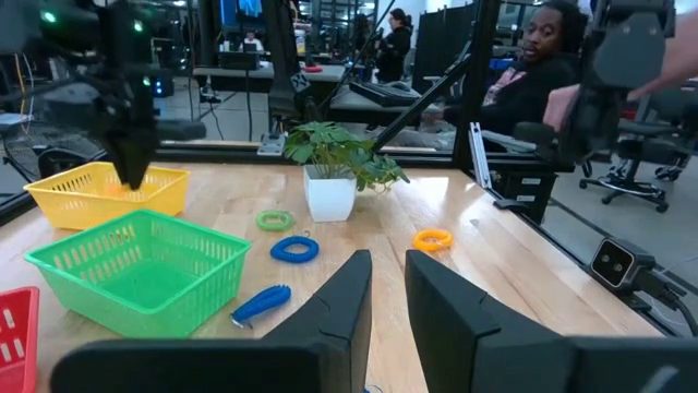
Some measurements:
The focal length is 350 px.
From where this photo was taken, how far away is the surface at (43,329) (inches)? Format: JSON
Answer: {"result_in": 11.6}
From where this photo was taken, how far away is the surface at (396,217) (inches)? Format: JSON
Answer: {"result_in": 21.1}
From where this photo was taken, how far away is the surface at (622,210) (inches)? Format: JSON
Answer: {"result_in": 124.9}
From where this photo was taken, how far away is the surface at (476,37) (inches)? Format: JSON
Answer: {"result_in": 27.5}
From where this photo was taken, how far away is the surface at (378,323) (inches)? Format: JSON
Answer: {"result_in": 12.9}
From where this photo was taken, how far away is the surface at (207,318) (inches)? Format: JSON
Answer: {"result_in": 12.3}
